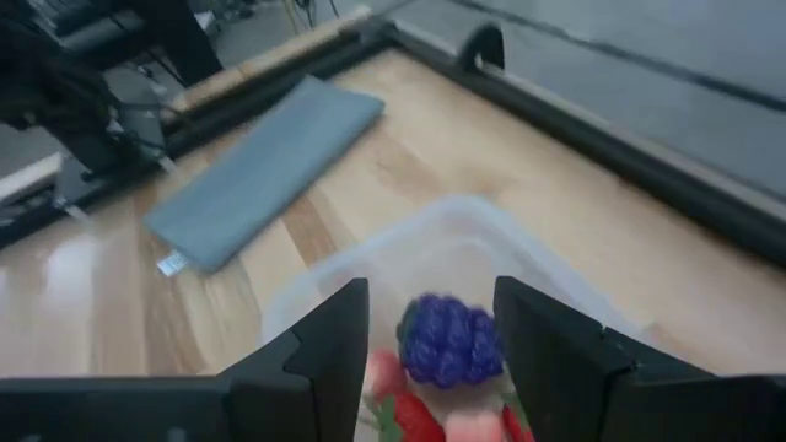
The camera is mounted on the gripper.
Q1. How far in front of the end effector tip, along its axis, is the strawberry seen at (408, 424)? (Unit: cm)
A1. Roughly 3.1 cm.

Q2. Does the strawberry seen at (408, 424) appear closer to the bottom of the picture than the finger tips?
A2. Yes.

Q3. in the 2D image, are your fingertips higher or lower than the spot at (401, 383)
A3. Higher.

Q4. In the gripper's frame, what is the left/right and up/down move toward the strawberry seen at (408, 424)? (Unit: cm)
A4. Left 0.5 cm and down 8.2 cm.

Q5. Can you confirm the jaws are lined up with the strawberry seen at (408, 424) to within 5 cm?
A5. no

